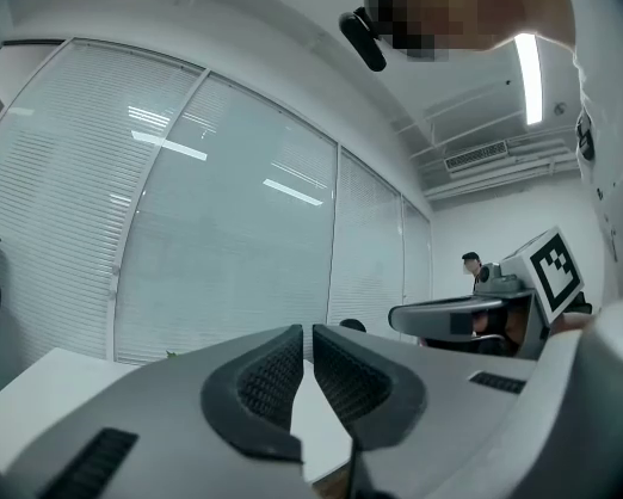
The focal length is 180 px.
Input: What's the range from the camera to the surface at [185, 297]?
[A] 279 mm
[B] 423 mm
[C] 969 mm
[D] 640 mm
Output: [D]
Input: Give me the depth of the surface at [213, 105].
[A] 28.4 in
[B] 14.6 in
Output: [A]
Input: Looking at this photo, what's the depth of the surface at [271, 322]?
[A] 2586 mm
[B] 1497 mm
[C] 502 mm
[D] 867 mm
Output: [D]
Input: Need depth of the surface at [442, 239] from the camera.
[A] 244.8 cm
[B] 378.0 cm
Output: [A]
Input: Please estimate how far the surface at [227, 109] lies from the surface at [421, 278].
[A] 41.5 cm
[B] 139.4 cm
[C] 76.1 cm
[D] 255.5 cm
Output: [D]
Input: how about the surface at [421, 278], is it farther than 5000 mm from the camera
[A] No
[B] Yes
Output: [A]
